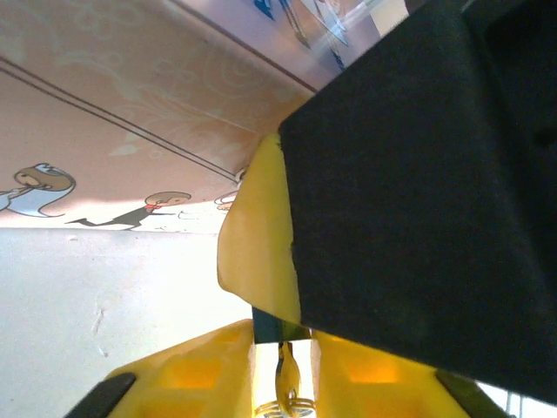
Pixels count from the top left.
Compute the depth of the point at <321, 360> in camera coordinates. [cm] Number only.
7.0
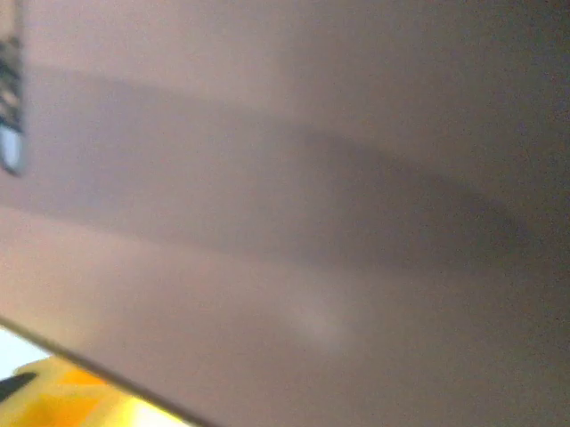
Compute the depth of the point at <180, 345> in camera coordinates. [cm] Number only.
5.1
